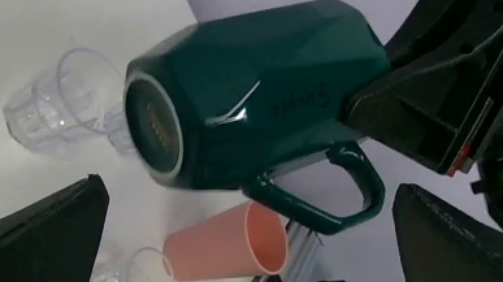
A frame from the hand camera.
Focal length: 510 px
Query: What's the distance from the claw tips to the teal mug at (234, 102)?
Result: 5.1 centimeters.
